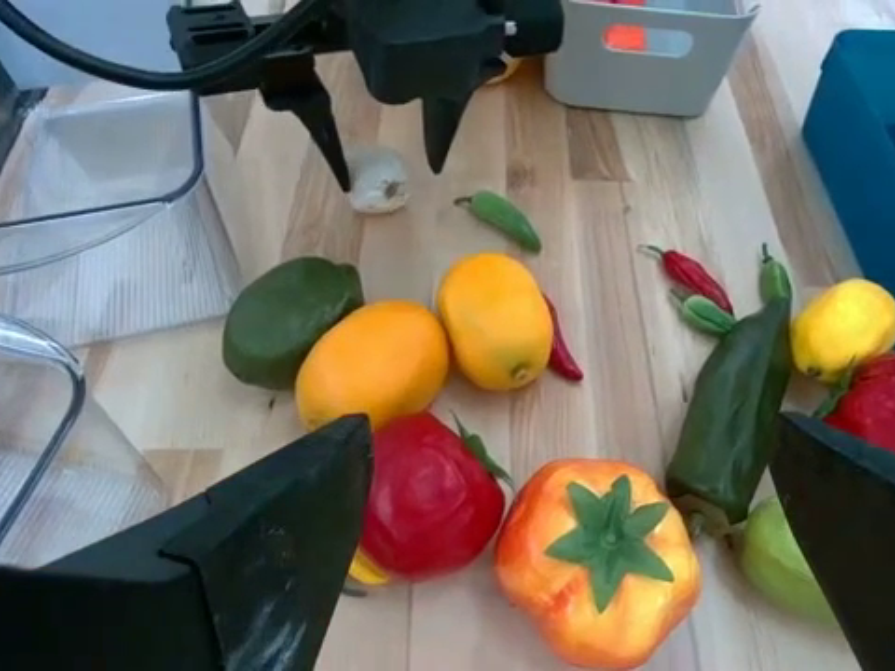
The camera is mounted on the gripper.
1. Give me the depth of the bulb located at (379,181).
351 mm or so.
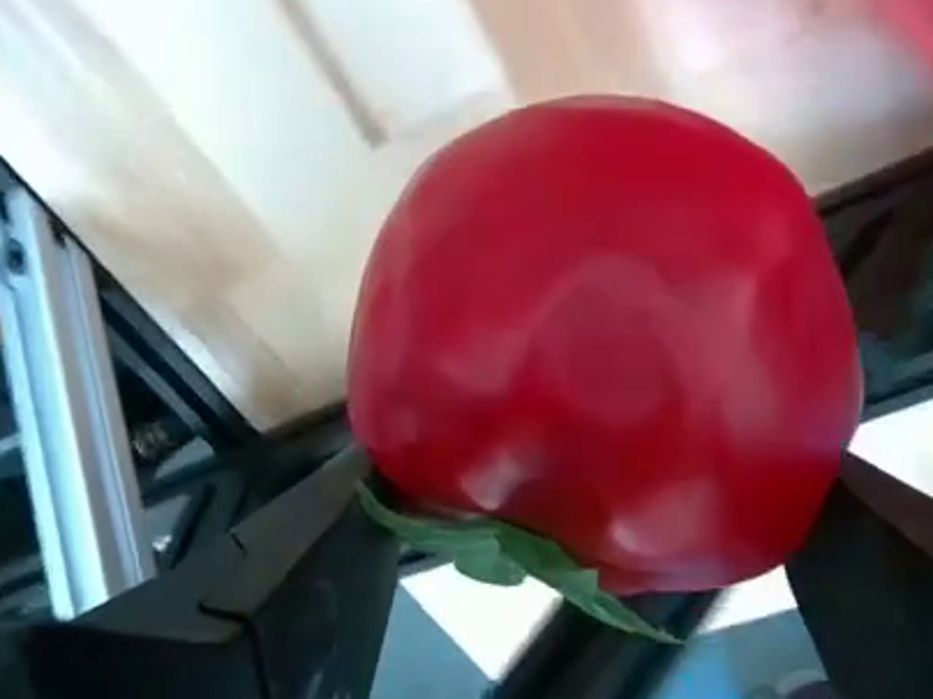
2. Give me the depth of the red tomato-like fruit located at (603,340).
82 mm or so.
